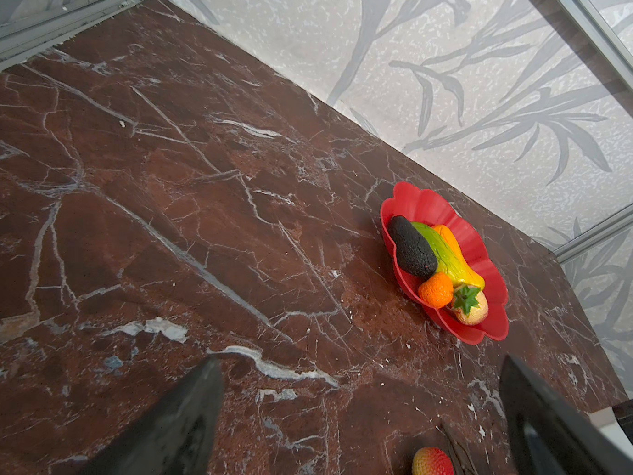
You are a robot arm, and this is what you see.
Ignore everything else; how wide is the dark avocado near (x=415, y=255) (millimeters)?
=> approximately 48 millimeters
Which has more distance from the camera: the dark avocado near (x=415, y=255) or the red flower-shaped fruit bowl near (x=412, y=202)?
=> the red flower-shaped fruit bowl
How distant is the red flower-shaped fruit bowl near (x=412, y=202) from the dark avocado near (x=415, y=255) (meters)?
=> approximately 0.116 meters
